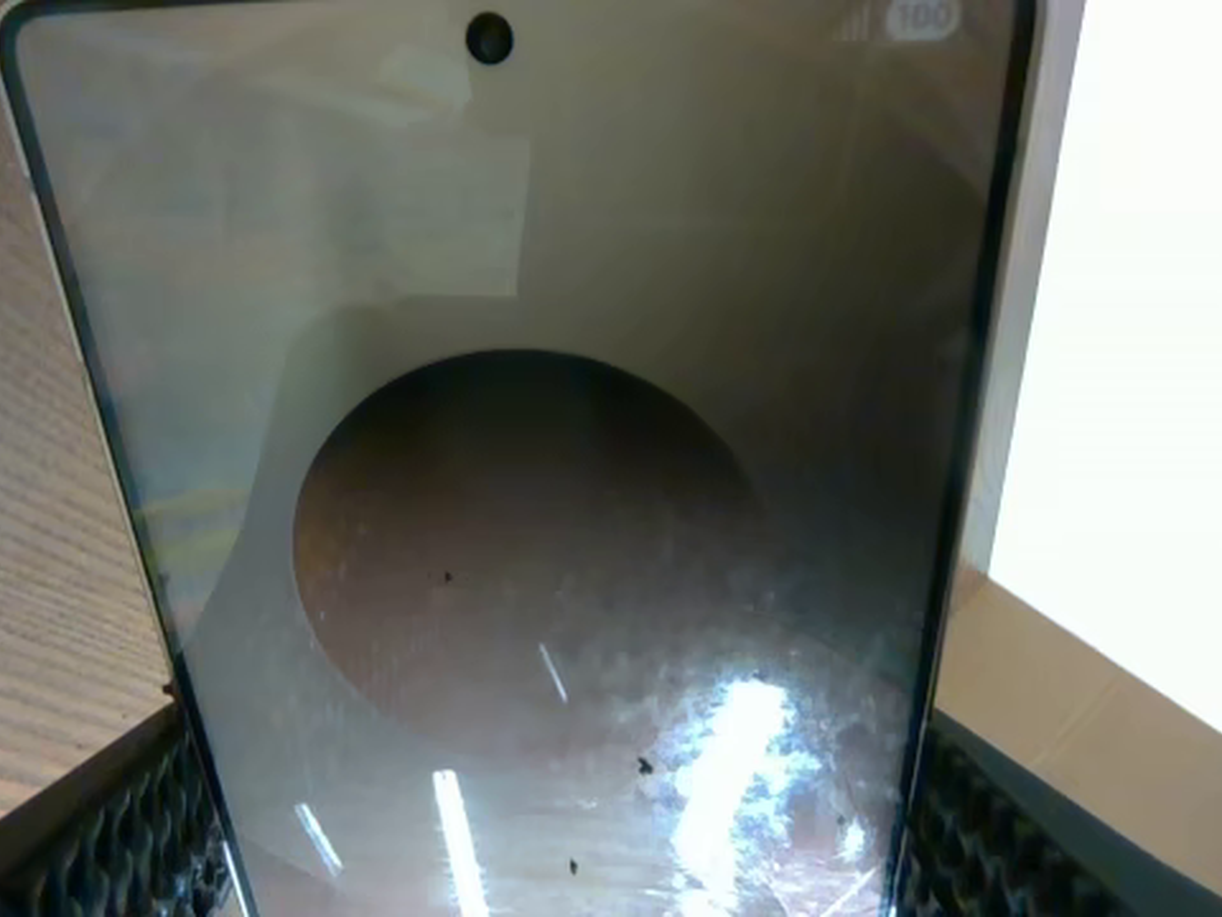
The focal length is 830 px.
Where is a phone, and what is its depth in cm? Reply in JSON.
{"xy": [528, 266], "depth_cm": 7.6}
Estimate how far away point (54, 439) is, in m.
0.192
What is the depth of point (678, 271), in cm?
7.6
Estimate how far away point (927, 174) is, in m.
0.071
